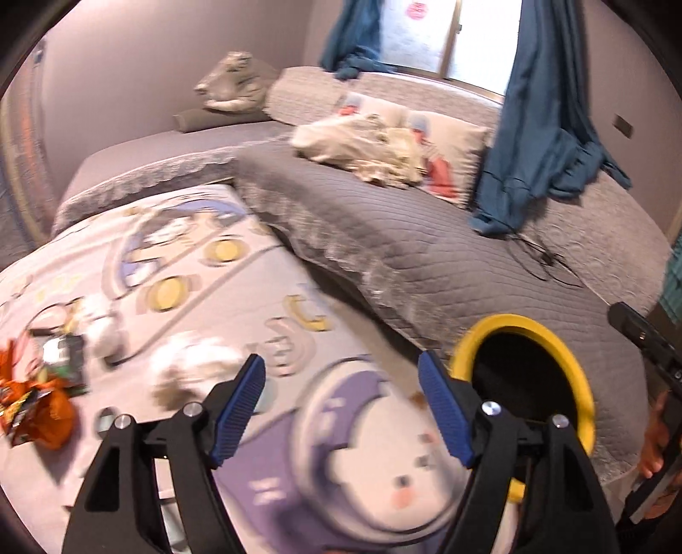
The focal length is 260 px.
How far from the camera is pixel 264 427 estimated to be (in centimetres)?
16.4

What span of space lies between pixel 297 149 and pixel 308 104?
0.804 meters

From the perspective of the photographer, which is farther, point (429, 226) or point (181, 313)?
point (429, 226)

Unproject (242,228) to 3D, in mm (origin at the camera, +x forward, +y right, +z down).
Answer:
(339, -137, -85)

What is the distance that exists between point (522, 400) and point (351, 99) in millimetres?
1414

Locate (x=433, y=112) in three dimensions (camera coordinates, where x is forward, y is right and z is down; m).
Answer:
(0.983, 0.436, -0.846)

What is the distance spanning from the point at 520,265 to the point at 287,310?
741mm

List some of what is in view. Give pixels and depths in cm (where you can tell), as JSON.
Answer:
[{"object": "bin", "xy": [570, 374]}, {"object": "table cloth", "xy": [179, 264], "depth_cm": 26.3}, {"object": "dark packet", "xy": [64, 353]}, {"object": "crumpled white tissue", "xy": [192, 366], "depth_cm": 18.6}, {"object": "orange wrapper", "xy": [38, 405]}]

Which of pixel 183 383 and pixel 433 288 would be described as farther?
pixel 433 288

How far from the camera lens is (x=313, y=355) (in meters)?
0.219

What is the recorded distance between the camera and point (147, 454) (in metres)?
0.055

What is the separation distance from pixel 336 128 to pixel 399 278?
2.057ft

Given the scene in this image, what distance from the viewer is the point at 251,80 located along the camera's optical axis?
139.7 cm

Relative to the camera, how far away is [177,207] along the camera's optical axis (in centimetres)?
34.7

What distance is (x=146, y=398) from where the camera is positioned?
0.513 ft

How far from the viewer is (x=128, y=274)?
0.239m

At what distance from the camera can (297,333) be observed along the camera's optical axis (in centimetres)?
23.3

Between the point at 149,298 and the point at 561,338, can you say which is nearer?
the point at 149,298
